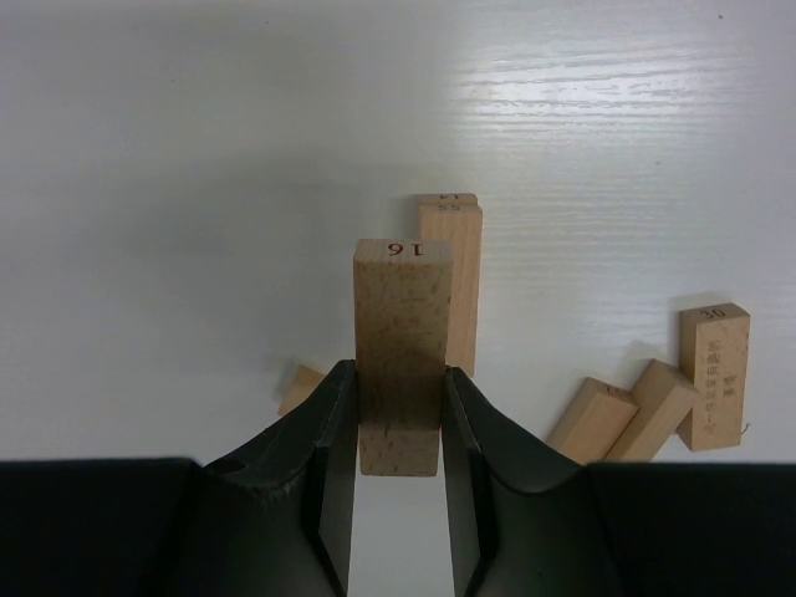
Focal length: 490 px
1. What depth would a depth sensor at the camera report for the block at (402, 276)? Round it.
12 centimetres from the camera.
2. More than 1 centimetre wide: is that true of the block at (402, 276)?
Yes.
